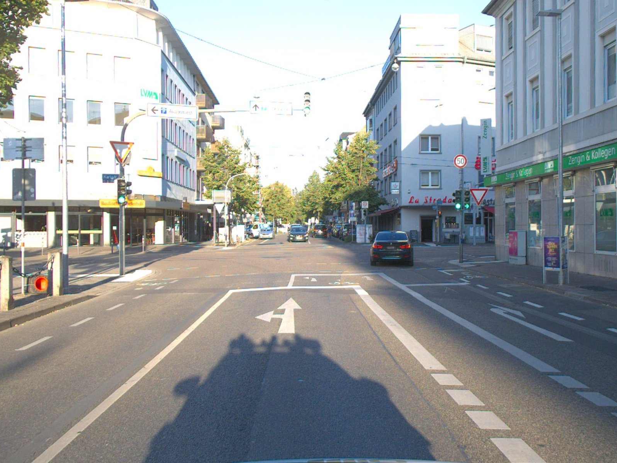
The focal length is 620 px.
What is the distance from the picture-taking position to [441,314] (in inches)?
448

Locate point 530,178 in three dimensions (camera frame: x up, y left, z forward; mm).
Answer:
(1982, -8756, 24307)

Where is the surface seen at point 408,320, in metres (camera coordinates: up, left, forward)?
(-1.44, -1.71, 10.62)

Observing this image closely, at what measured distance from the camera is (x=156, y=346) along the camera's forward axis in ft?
27.7

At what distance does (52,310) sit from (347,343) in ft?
24.7

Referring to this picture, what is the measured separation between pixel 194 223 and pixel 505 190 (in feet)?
133

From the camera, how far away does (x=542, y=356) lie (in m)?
7.65

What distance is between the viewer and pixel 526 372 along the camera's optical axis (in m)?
6.77

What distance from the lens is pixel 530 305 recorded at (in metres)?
13.4

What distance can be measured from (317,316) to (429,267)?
528 inches

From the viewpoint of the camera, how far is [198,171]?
65.6 metres

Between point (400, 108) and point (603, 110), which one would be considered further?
point (400, 108)

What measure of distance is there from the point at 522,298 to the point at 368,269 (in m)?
8.79

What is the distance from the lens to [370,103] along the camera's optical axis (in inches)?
3018

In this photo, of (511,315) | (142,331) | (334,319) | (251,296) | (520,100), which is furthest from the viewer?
(520,100)

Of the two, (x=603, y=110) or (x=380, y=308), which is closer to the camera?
(x=380, y=308)

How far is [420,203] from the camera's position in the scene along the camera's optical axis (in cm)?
5494

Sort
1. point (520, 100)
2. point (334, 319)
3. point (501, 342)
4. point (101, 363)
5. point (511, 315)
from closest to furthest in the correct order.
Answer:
point (101, 363), point (501, 342), point (334, 319), point (511, 315), point (520, 100)

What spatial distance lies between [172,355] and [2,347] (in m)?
3.17

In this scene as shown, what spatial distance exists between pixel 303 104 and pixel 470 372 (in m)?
18.2

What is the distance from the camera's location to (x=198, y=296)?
14.3 metres

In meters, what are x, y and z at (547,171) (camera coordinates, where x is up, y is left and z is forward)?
(2.07, -8.55, 22.10)

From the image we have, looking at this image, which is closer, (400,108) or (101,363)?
(101,363)
